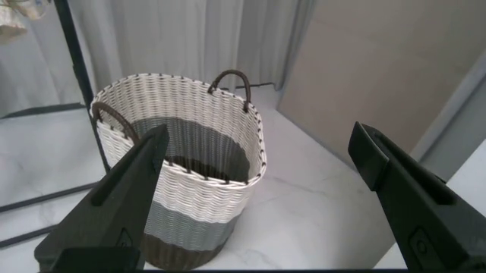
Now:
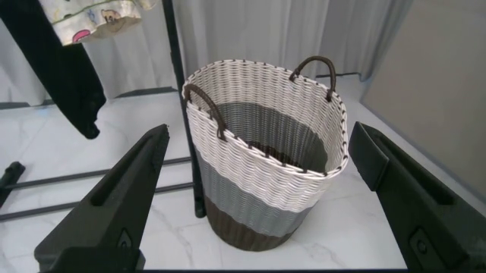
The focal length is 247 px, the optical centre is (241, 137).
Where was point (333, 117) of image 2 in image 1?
[251, 126]
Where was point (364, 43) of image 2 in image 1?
[275, 56]
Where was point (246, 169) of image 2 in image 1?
[169, 187]
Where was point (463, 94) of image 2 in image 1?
[353, 99]
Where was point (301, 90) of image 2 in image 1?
[220, 102]
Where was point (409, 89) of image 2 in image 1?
[314, 96]
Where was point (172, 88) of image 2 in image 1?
[80, 104]
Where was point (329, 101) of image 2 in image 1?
[246, 112]
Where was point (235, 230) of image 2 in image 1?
[165, 252]
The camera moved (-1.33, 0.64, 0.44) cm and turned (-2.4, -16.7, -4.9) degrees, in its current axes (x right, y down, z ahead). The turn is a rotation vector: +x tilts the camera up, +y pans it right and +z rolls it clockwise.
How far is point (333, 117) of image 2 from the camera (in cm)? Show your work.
Match in image 1: (251, 126)
Lens distortion: small
Without the rotation = (251, 126) rotated by (2.4, 16.7, 4.9) degrees = (328, 119)
Shift in x = 328 − 333 = -5 px, too small to triangulate
Depth ≈ 60.7 cm
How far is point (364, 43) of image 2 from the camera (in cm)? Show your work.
Match in image 1: (275, 56)
Lens distortion: small
Without the rotation = (275, 56) rotated by (2.4, 16.7, 4.9) degrees = (363, 43)
Shift in x = 363 − 364 = -1 px, too small to triangulate
Depth ≈ 153.2 cm
